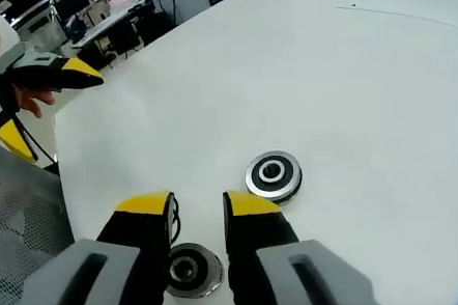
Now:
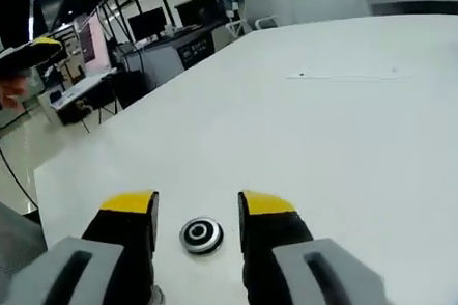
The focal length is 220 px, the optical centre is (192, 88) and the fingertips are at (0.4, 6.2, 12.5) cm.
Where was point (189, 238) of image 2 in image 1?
[259, 180]
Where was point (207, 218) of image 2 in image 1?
[284, 154]
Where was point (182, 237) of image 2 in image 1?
[250, 177]
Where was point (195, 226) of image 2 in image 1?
[267, 164]
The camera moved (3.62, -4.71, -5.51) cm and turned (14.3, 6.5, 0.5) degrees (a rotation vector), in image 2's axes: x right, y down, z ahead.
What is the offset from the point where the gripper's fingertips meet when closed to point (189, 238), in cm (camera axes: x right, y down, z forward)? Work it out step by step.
Same point in image 1: (259, 180)
Lens distortion: too large to triangulate
Depth by eye ~ 17.9 cm
Right of the camera ~ -0.4 cm
Down from the camera ~ 14.6 cm
Offset = (right, down, depth) - fingertips = (-0.4, 14.6, 17.9) - (0.4, 6.2, 12.5) = (-0.8, 8.4, 5.4) cm
Between the fingers? no
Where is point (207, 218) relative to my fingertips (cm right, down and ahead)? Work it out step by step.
Same point in image 1: (284, 154)
Lens distortion: too large to triangulate
Depth by eye ~ 19.8 cm
Right of the camera ~ 1.6 cm
Down from the camera ~ 13.4 cm
Offset = (right, down, depth) - fingertips = (1.6, 13.4, 19.8) - (0.4, 6.2, 12.5) = (1.2, 7.2, 7.3) cm
Between the fingers? no
